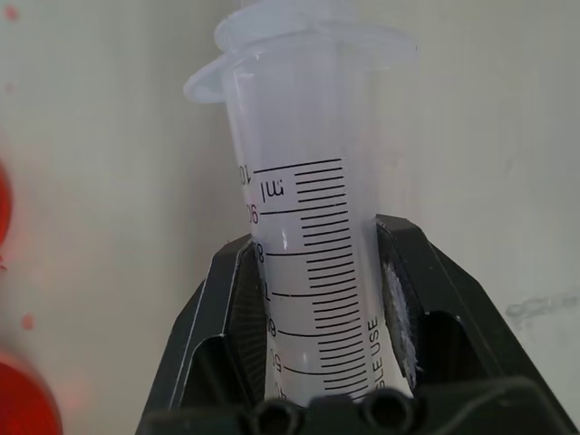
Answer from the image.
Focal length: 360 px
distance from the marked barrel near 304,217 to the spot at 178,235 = 60 millimeters
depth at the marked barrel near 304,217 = 83 millimeters
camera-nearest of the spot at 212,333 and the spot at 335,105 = The spot at 212,333
